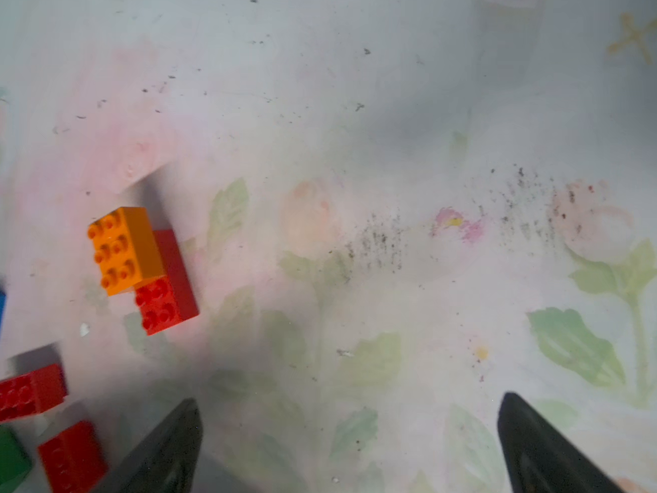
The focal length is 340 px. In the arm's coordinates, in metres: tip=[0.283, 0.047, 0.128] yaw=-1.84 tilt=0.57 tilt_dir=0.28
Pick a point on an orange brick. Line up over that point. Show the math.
Orange brick: pixel (120, 233)
Where the gripper would land: (404, 307)
Offset right in the picture ≈ -0.175 m
Offset up in the picture ≈ 0.040 m
Picture right, in the arm's axes = (cos(yaw), sin(yaw)) = (cos(-1.84), sin(-1.84)) = (-0.266, -0.964)
Picture up, in the arm's axes = (-sin(yaw), cos(yaw)) = (0.964, -0.266)
Move = offset right × picture right + offset up × picture up = -0.175 × (-0.266, -0.964) + 0.040 × (0.964, -0.266) = (0.085, 0.158) m
New position = tip + move = (0.283, 0.047) + (0.085, 0.158) = (0.368, 0.205) m
Distance to move = √(0.085² + 0.158²) = 0.179 m
Already lined up (within 0.02 m)? 0.179 ≥ 0.02, so no
